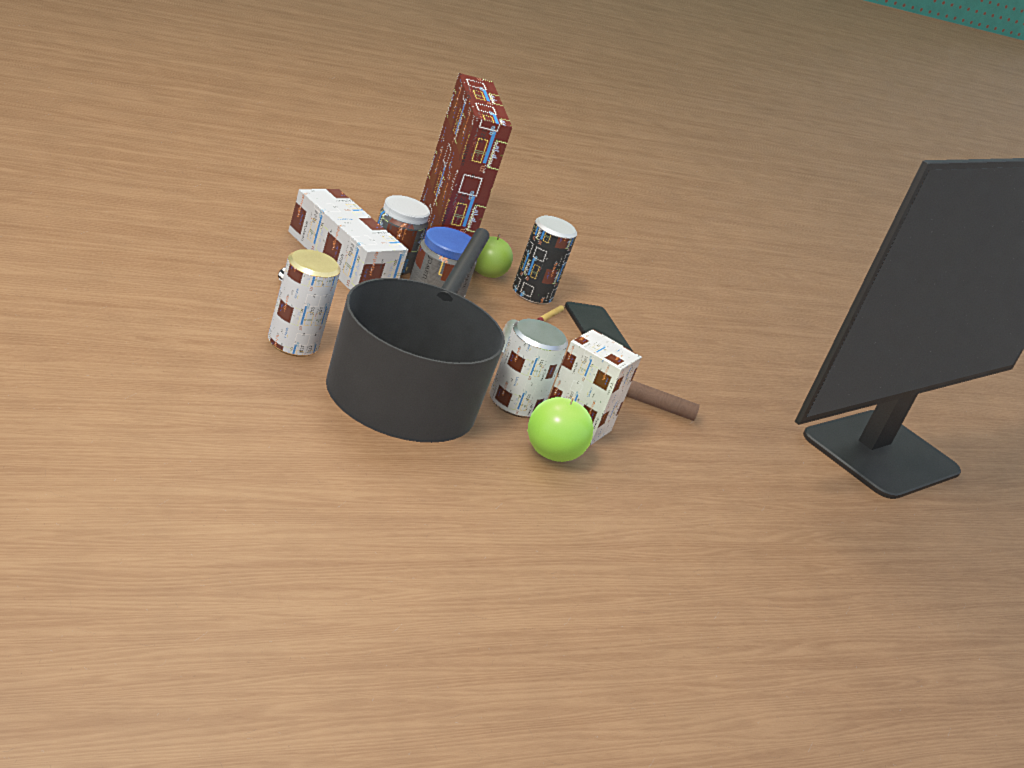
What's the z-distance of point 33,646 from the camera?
around 1.14 m
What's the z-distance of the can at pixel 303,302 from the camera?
around 1.65 m
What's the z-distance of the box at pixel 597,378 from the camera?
around 1.70 m
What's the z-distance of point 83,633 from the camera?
around 1.18 m
